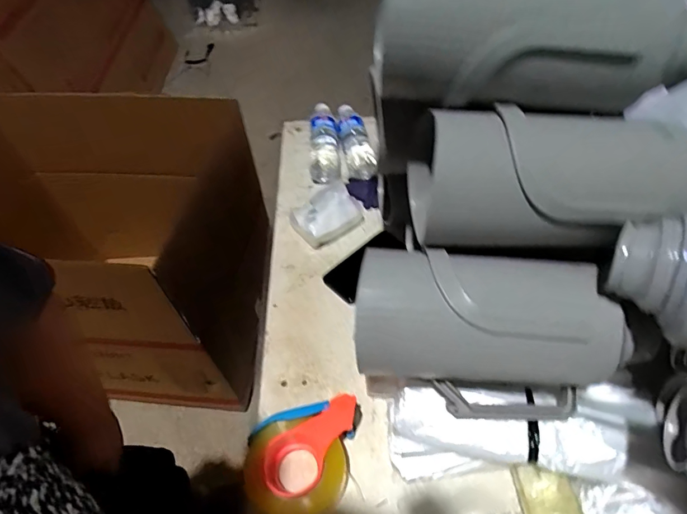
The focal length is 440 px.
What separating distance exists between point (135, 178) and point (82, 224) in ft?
1.066

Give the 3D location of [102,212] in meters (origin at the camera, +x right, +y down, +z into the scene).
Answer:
(-0.791, -0.146, 1.440)

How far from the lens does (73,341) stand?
407 millimetres

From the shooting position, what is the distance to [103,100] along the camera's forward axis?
1.085m

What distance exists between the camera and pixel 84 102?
1.105 meters

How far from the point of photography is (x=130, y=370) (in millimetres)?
1131

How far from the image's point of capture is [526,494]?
21.80 inches

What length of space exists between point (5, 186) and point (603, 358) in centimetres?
161.1

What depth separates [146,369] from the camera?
1.110 m

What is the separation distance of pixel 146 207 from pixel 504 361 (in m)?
1.267

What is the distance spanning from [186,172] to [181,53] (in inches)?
63.60

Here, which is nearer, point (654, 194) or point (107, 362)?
point (654, 194)

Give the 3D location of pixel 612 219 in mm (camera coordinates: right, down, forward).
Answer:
(298, -41, 486)

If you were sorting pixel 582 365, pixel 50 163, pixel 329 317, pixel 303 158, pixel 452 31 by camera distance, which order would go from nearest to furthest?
1. pixel 452 31
2. pixel 582 365
3. pixel 329 317
4. pixel 303 158
5. pixel 50 163

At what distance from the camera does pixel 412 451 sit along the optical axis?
60.1 centimetres

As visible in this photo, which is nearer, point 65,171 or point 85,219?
point 65,171

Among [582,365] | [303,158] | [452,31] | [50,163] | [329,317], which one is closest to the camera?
[452,31]

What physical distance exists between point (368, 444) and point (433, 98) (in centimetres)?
48.2

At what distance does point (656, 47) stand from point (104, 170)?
1364 mm

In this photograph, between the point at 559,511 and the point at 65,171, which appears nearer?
the point at 559,511

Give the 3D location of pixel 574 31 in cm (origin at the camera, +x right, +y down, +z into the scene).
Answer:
(23.6, -23.1, 44.9)

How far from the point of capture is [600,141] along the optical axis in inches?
20.07

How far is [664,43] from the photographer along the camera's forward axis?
1.455 feet
